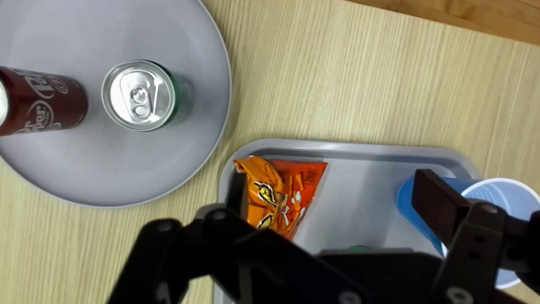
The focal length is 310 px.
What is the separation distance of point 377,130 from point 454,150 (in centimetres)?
9.8

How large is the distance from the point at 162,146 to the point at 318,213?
0.635 ft

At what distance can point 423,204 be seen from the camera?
149 millimetres

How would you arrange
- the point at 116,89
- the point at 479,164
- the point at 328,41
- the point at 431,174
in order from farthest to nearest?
the point at 479,164, the point at 328,41, the point at 116,89, the point at 431,174

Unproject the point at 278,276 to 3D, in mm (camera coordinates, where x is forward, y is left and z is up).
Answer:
(78, -1, -32)

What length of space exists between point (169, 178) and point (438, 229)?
10.97 inches

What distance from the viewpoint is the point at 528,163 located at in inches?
14.78

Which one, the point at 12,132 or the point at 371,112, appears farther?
the point at 371,112

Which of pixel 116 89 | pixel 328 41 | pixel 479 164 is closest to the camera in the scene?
pixel 116 89

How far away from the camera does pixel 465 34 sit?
354mm

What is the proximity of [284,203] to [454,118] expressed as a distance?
0.750 ft

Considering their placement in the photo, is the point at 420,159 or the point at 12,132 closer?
the point at 12,132

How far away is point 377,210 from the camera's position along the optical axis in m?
0.367

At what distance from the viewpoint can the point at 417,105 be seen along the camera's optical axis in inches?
14.16

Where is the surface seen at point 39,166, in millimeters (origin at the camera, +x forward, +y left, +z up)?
(332, 252, -20)

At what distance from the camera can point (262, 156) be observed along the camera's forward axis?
34.9 cm

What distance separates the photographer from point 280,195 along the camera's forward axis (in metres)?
0.294

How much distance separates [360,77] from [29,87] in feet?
1.037

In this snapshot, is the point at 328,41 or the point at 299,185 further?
the point at 328,41

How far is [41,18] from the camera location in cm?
31.9

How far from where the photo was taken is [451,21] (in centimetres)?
107.0

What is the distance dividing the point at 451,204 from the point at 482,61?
314 millimetres

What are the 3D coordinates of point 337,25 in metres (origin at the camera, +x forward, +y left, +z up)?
(0.344, -0.072, 0.138)
